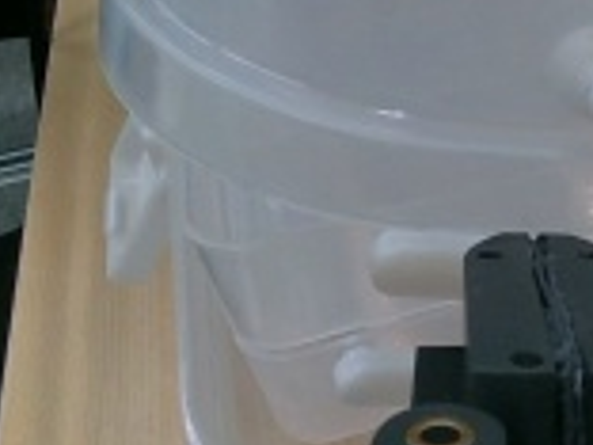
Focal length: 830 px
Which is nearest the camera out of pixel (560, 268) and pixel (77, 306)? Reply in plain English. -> Pretty sure it's pixel (560, 268).
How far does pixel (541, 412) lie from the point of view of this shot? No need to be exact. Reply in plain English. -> 75 millimeters.
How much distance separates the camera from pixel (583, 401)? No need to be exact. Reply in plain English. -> It's about 74 millimeters away.
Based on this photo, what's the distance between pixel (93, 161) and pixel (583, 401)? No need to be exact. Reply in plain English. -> Best guess: 358 millimeters.
